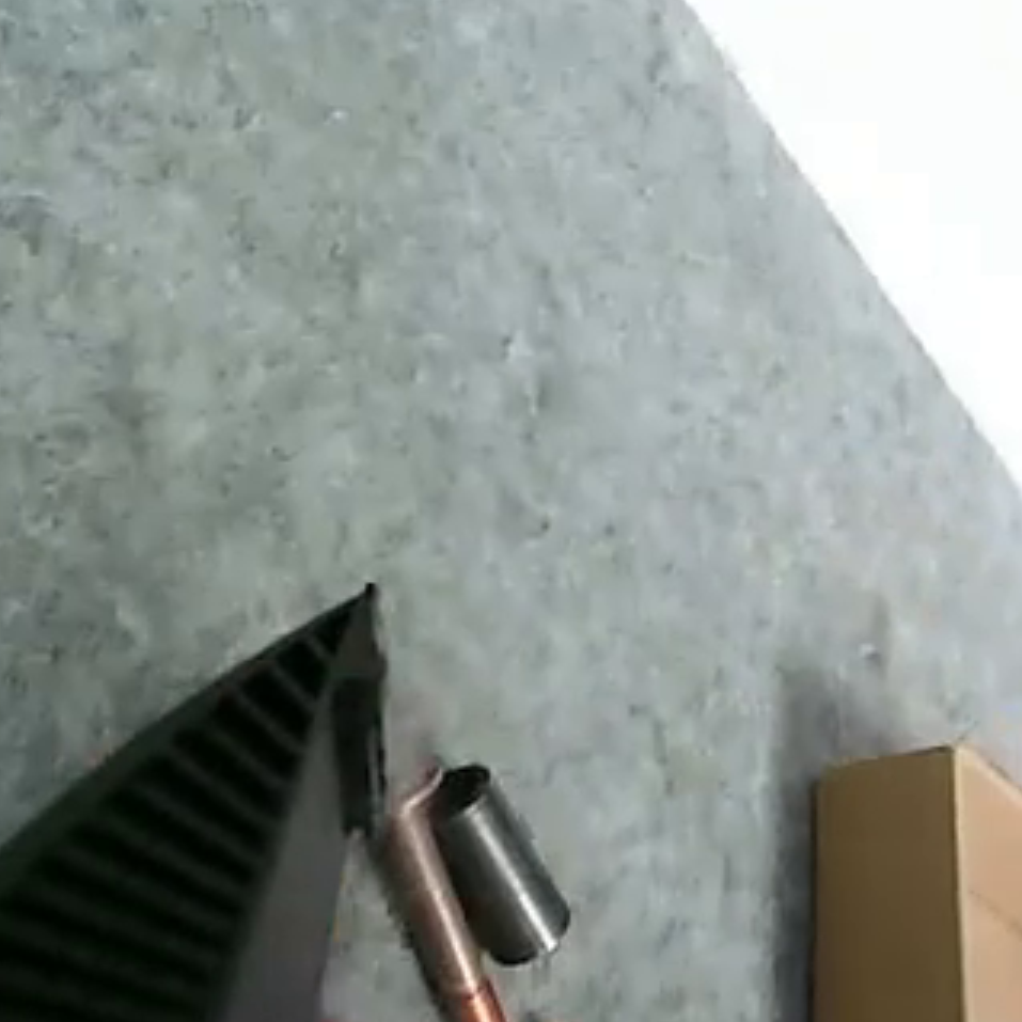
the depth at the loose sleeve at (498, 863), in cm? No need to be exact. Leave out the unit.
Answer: 26
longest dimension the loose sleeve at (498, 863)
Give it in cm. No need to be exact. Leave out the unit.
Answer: 4
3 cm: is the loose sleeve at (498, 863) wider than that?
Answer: Nope.
